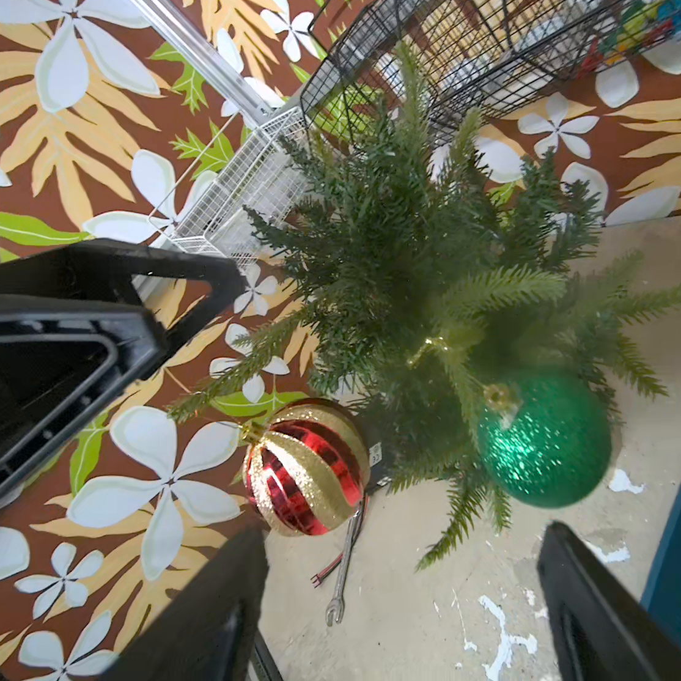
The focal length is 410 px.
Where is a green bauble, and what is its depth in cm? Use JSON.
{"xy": [546, 422], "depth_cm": 16.7}
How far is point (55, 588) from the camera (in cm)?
62.0
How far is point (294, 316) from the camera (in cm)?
28.5
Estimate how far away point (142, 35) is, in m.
0.68
